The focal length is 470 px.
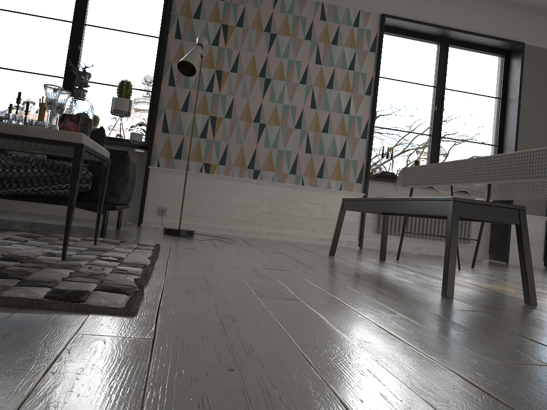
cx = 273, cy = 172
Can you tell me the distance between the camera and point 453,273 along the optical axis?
6.94 ft

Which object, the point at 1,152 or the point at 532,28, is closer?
the point at 1,152

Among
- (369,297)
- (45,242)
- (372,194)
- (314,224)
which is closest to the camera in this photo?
(369,297)

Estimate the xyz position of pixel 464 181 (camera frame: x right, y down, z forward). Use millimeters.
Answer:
(1256, 56, 3107)

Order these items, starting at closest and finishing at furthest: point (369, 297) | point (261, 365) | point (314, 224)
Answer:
point (261, 365) < point (369, 297) < point (314, 224)

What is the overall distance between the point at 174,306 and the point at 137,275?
336 mm

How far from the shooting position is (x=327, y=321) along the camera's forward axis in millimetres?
1367

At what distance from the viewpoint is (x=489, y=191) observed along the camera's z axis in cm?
402

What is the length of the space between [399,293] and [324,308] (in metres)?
0.67

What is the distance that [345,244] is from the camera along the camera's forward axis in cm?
506

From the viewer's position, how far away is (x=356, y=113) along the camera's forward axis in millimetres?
5185

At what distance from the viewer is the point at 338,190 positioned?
16.7ft

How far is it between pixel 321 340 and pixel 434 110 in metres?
4.93

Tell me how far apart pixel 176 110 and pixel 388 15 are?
2595mm

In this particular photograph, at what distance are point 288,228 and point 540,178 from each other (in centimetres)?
284

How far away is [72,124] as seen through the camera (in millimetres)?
2289

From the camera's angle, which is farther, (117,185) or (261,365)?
(117,185)

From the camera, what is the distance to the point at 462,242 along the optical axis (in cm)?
556

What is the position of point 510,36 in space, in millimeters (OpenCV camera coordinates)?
(2826, -1621, 5625)

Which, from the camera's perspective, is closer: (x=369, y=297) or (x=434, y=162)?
(x=369, y=297)

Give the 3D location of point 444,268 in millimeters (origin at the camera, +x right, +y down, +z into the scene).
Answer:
(775, 436, 2145)

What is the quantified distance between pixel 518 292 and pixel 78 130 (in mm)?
2506

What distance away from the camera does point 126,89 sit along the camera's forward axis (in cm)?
470
